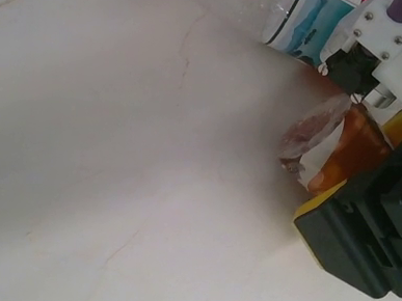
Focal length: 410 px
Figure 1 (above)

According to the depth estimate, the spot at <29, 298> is 8.3 inches from the camera.
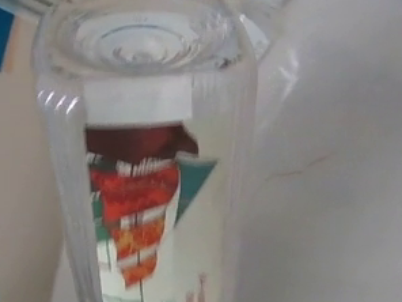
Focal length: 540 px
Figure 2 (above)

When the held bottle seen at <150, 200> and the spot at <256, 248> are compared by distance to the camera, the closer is the held bottle seen at <150, 200>.
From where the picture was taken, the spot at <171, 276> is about 6.5 inches away.
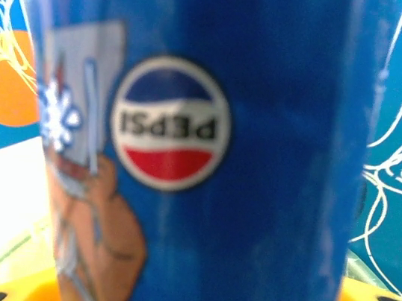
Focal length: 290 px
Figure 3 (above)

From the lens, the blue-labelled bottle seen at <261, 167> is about 1.9 inches away.
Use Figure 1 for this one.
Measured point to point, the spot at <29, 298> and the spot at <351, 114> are 7.7 inches apart.
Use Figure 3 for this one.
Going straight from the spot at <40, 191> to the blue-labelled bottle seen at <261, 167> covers 25.4 inches.
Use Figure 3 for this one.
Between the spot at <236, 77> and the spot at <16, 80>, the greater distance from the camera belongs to the spot at <16, 80>.
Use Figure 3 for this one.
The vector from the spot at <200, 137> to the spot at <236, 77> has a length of 0.4 inches.
